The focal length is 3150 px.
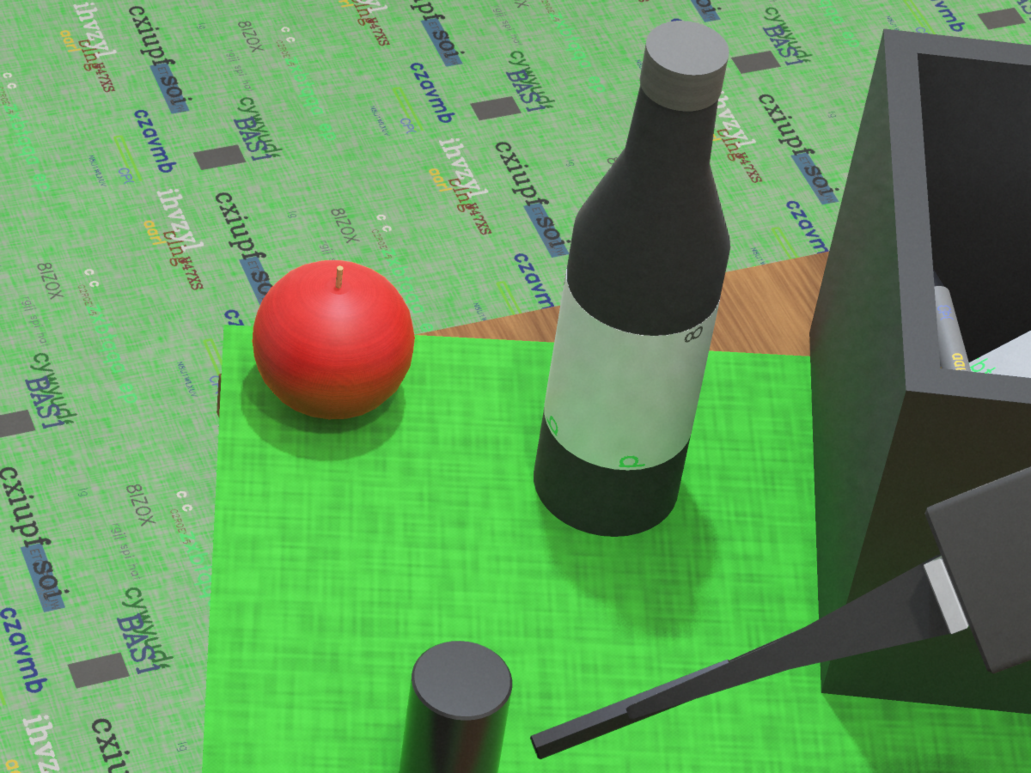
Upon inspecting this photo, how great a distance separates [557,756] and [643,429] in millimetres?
132

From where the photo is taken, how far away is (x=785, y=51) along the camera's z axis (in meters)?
2.954

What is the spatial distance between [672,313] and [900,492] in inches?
4.39

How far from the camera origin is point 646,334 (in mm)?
1186

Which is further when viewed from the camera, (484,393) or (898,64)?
(484,393)

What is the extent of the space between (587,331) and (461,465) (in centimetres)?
11.6

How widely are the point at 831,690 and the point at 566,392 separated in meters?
0.155

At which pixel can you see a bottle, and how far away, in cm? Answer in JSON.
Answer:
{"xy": [639, 302], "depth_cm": 117.5}

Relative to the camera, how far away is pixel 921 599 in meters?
0.942

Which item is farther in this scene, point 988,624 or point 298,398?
point 298,398

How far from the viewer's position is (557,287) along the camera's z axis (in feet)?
8.855

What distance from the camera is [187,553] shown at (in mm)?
2447

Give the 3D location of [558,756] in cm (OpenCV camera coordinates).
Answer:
(1.6, 14.0, 118.9)

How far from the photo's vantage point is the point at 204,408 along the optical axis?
2556 mm

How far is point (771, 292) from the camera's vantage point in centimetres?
138.2

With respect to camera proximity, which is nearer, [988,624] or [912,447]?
[988,624]

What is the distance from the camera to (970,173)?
50.30 inches

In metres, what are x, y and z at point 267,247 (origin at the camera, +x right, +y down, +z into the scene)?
(-0.212, -0.119, 2.695)
